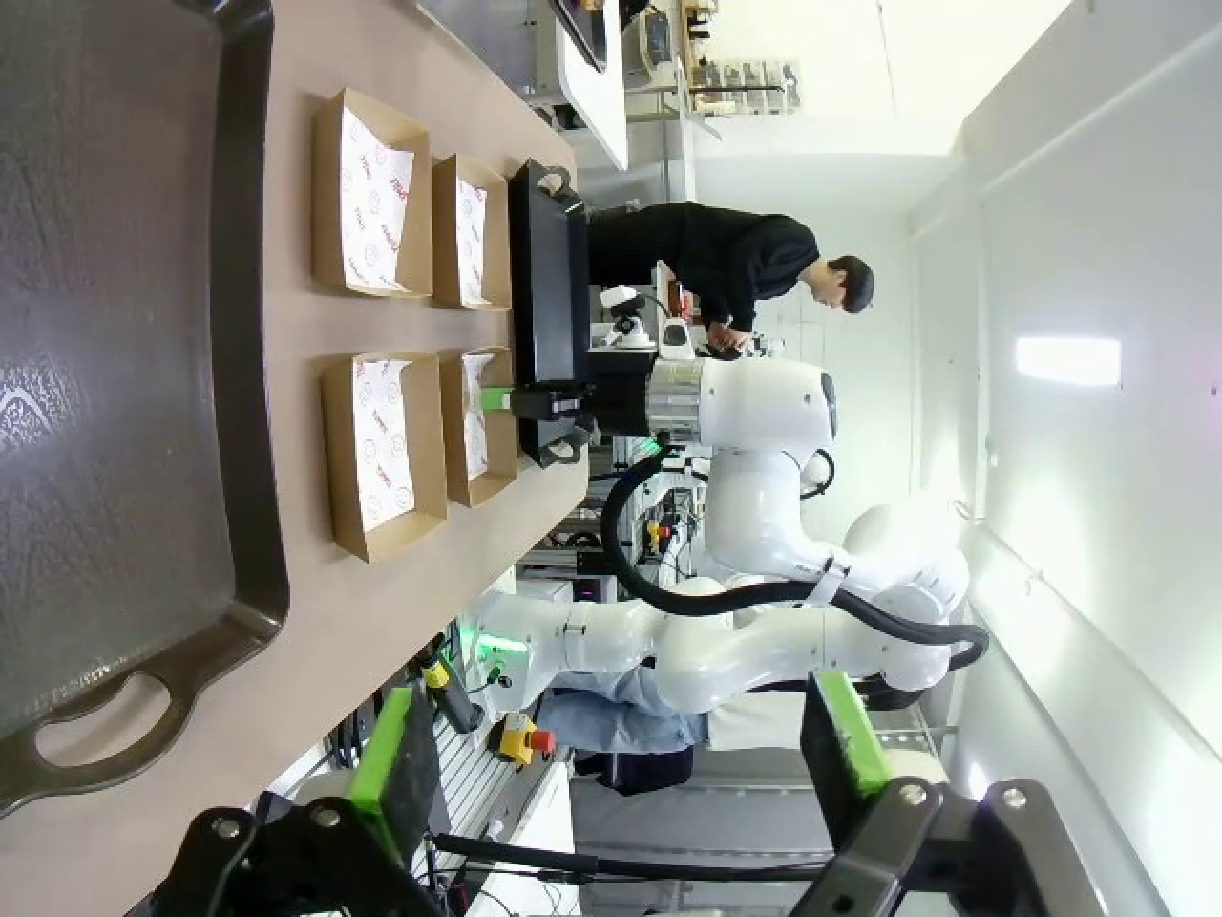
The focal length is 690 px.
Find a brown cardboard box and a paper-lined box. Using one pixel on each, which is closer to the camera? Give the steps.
Brown cardboard box: pixel (388, 125), depth ≈ 48.2 cm
Paper-lined box: pixel (482, 438), depth ≈ 72.6 cm
Depths: 48.2 < 72.6
Closer: brown cardboard box
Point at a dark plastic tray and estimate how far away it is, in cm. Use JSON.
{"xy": [142, 549], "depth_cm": 28.5}
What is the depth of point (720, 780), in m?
4.257
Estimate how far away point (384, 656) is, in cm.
52.0
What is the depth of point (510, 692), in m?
1.068
